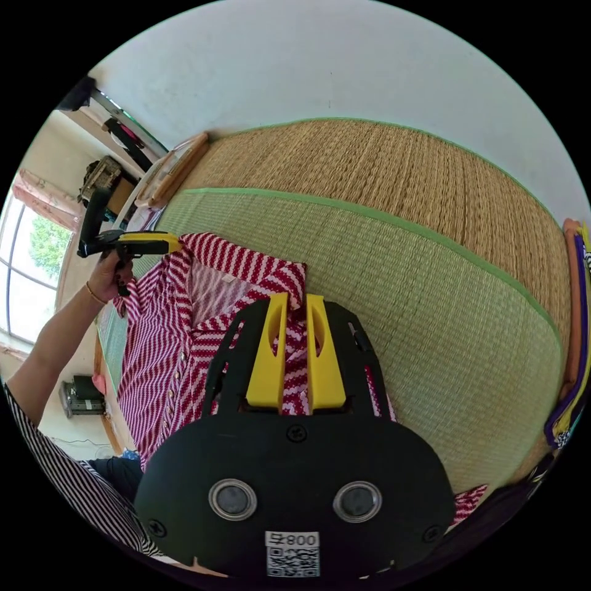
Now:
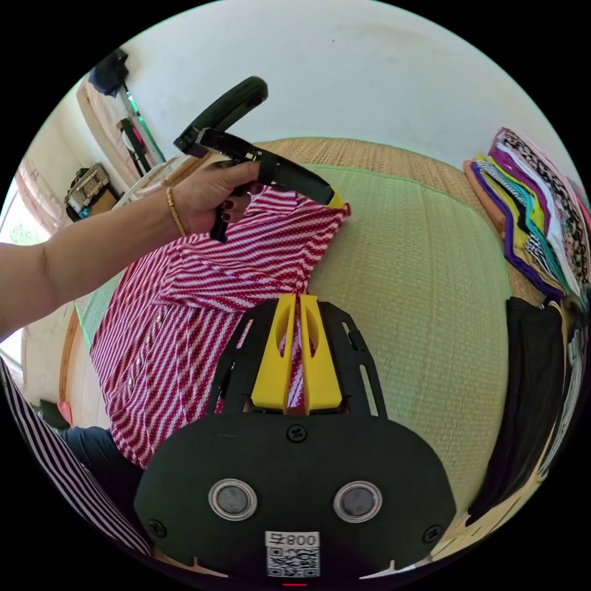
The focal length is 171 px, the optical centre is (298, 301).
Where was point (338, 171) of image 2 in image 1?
[397, 234]
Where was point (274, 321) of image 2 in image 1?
moved
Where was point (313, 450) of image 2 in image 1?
on the gripper
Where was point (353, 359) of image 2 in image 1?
on the gripper
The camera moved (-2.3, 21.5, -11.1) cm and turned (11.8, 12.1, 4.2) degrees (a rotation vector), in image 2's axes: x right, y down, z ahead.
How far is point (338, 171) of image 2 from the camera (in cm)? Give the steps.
Match in image 1: (397, 234)
Lens distortion: too large to triangulate
Depth ~ 27.2 cm
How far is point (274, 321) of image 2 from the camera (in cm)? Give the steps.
Match in image 1: it moved, so can't triangulate
Depth ~ 9.4 cm
